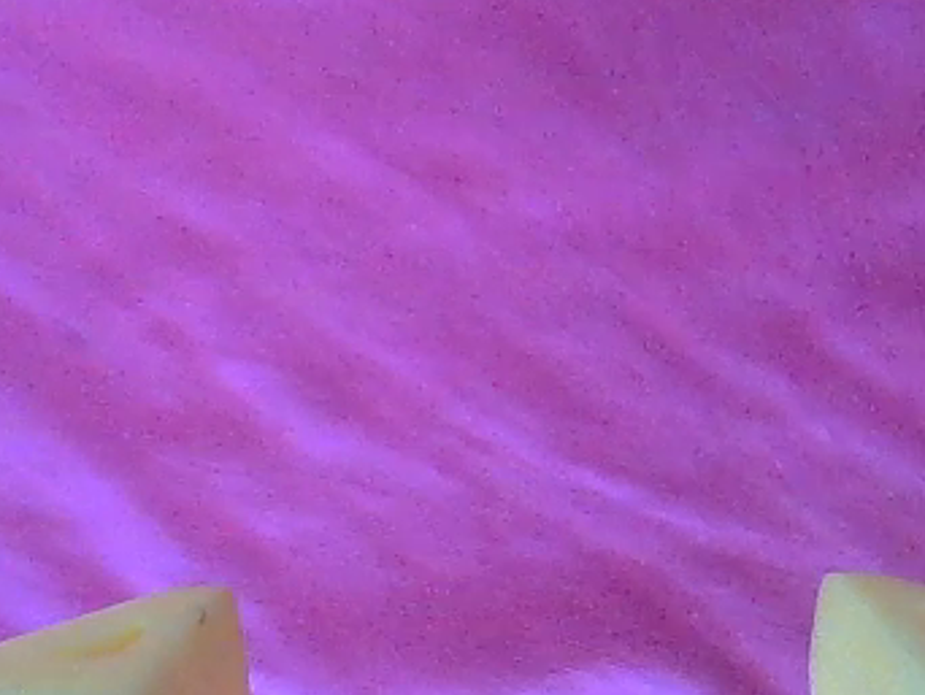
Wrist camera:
Follow the gripper's pointing line: does it get within 10 mm of the red cloth at (523, 128)? Nope.
How far should the end effector advance along its axis to be level with the red cloth at (523, 128)? 65 mm.
